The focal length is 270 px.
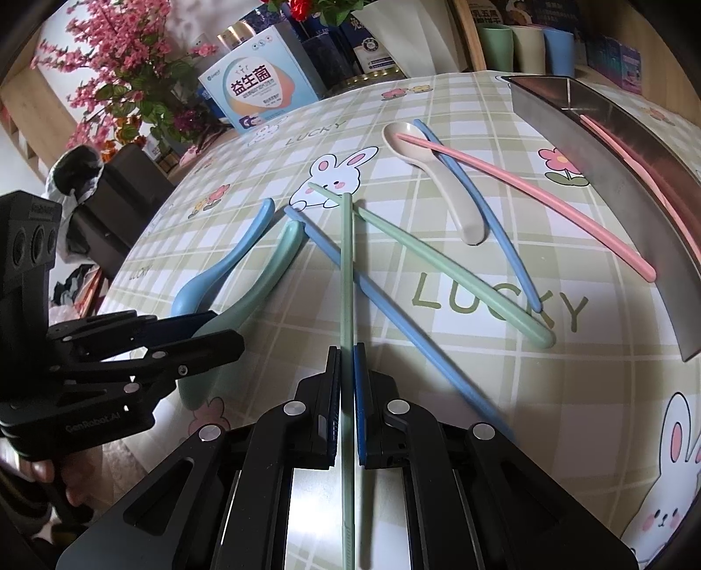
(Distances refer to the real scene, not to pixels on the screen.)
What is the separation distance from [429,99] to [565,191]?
0.228 meters

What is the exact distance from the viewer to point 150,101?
62.2 centimetres

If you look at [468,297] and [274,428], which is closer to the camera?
[274,428]

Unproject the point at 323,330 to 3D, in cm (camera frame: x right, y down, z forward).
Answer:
(-1.2, 2.2, 14.7)

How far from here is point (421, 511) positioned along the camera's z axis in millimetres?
42

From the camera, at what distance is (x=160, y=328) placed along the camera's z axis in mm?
137

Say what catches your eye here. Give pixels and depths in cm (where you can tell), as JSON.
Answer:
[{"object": "beige spoon", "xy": [439, 175], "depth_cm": 14.8}, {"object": "green chopstick", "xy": [346, 262], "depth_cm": 15.5}, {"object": "pink chopstick", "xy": [534, 191], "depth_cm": 13.0}, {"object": "metal tray", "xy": [613, 145]}, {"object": "blue chopstick", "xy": [394, 315], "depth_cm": 13.0}]

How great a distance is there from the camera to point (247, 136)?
492 mm

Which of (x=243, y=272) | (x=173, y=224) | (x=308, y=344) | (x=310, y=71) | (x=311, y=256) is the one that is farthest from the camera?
(x=310, y=71)

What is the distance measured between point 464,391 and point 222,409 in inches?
5.37

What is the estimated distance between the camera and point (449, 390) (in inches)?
4.09

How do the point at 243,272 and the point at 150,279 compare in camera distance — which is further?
the point at 150,279

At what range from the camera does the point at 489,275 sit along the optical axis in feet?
0.405

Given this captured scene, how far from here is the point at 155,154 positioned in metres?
0.941

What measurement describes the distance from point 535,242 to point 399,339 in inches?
3.67

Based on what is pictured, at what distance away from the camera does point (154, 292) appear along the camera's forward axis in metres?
0.271

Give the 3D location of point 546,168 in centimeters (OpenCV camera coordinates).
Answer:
(14.6, -8.9, 14.2)

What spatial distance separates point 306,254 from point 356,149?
0.137 metres
